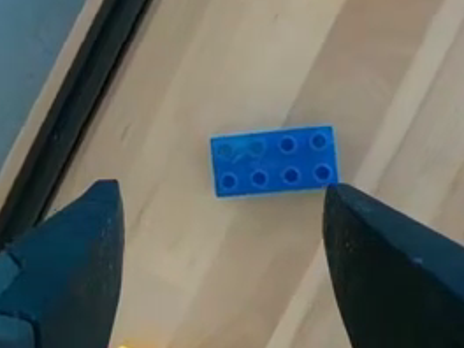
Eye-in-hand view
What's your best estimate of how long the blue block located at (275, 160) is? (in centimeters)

The estimate for the length of the blue block located at (275, 160) is 6.4 centimeters.

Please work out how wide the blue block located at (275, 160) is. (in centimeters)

To fit around the blue block located at (275, 160), the fingers should spread 3.3 centimeters.

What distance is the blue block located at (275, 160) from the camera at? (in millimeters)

From the lens, the blue block located at (275, 160) is about 297 millimeters away.

